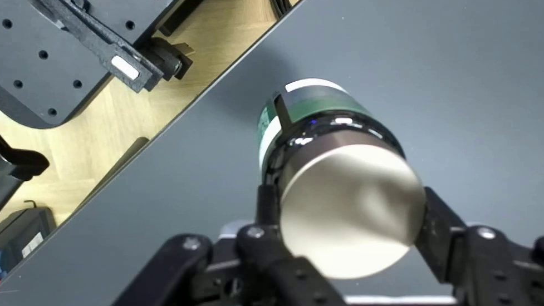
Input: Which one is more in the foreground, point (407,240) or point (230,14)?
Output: Point (407,240)
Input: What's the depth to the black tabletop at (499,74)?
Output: ~0.347 meters
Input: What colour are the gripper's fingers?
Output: Black
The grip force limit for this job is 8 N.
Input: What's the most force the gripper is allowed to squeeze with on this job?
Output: The grip force limit is 8 N.
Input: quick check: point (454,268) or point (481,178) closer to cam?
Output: Point (454,268)
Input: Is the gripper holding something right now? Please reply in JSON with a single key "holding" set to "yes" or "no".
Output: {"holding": "yes"}
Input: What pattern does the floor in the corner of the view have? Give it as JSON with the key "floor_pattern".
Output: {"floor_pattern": "wood grain"}
